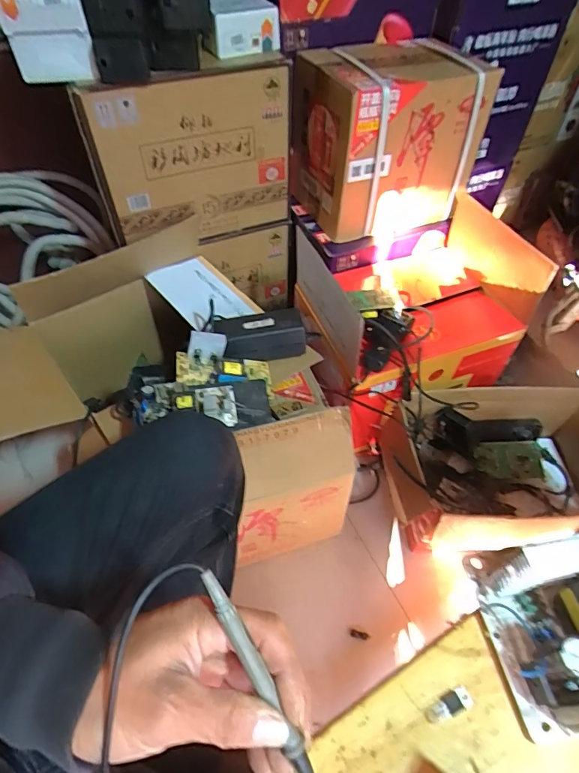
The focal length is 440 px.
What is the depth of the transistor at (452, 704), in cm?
27.0
